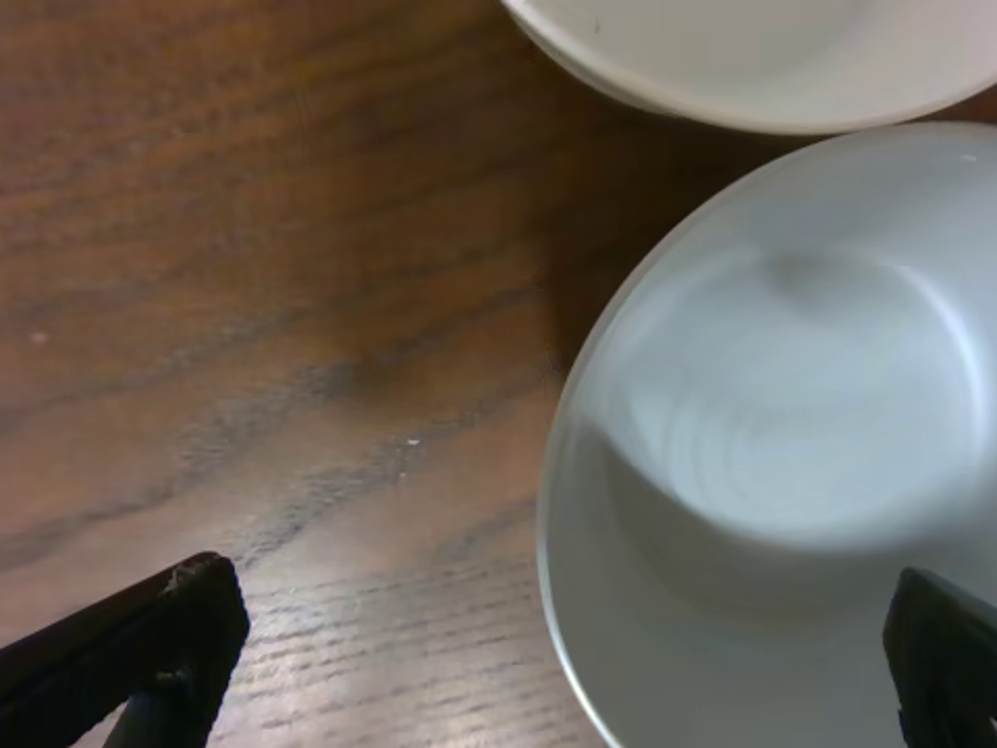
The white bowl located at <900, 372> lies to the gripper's right.
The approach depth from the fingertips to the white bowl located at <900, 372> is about 6.8cm.
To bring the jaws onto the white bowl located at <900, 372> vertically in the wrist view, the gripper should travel 0.7cm up.
